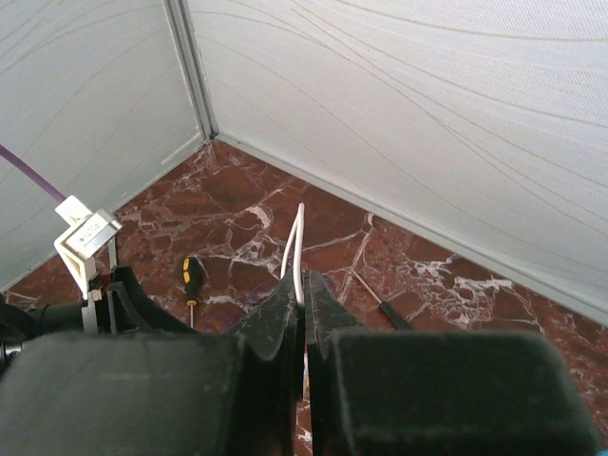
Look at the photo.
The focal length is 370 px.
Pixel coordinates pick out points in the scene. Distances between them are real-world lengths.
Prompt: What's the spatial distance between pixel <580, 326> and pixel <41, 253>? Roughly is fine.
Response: 89 cm.

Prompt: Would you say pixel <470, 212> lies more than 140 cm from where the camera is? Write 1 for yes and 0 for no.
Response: 0

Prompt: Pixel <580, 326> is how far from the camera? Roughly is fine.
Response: 54 cm.

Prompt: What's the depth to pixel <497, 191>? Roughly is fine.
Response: 54 cm.

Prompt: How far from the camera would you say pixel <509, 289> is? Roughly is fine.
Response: 58 cm.

